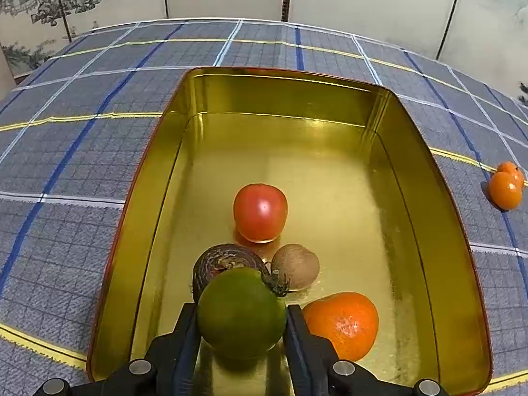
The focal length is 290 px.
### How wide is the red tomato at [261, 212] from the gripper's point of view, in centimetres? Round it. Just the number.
3

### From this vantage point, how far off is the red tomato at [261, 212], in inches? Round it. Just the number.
6

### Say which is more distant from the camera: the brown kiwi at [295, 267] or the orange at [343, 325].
brown kiwi

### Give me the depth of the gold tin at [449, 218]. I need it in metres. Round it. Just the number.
0.14

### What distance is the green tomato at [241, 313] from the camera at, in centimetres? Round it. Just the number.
10

